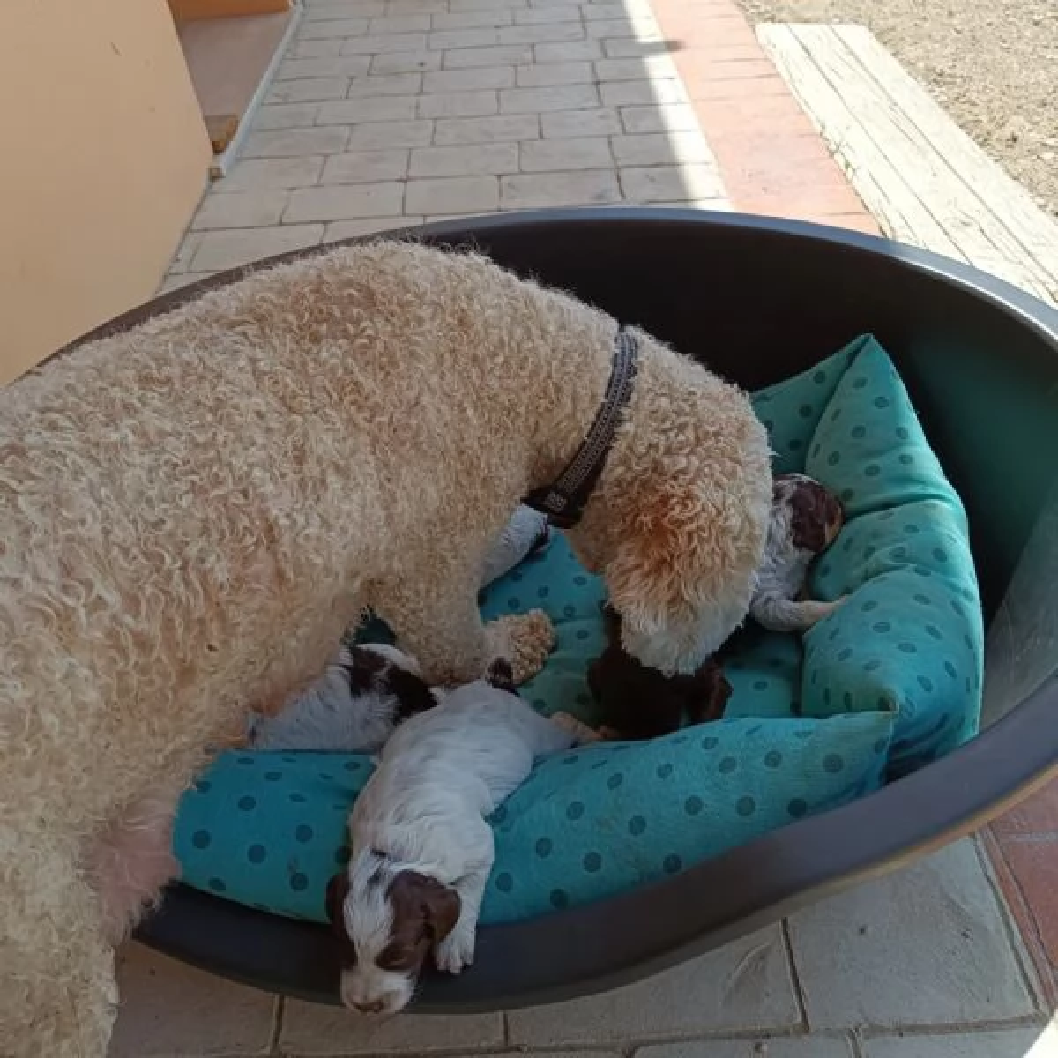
I'm about to grab the dog's black collar seen at [591, 447]. How wide is it?
Options: 0.02m | 0.01m
0.02m
Would you say the puppy lying on cushion seen at [429, 838] is wider than 0.17m?
Options: No | Yes
No
The wooden plank seen at [928, 168] is how far from the camera?
Options: 2.39m | 21.10m | 4.94m | 10.21m
2.39m
Say the depth of the puppy lying on cushion seen at [429, 838].
Options: 0.22m | 0.68m | 1.19m | 0.38m
1.19m
